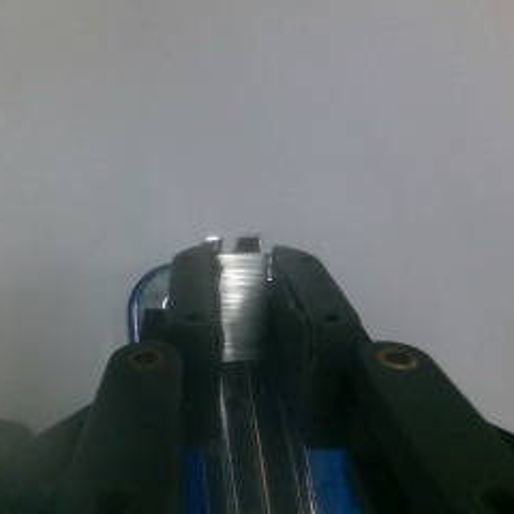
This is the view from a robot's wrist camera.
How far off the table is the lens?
5.7 in
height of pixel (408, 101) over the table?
0.0 in
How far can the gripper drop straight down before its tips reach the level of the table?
1.5 in
